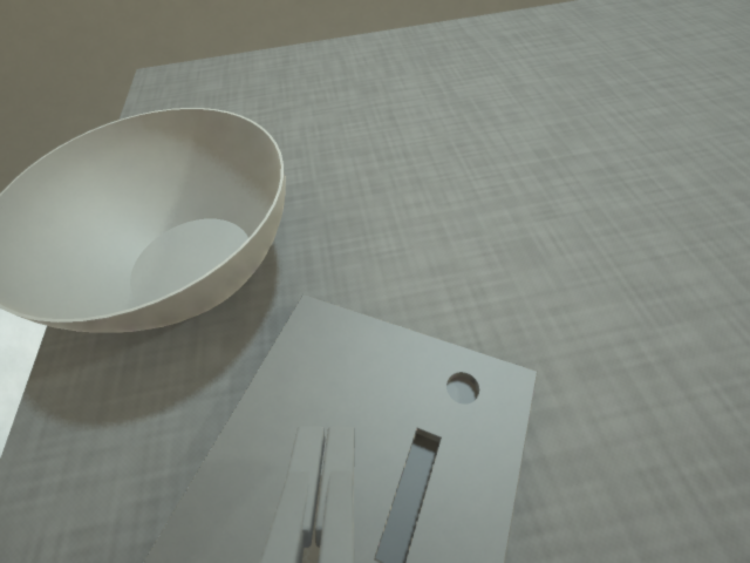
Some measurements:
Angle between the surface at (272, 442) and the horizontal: 0°
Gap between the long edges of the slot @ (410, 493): 1.1 centimetres
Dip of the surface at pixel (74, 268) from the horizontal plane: 54°
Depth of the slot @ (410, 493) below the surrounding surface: 1.1 centimetres
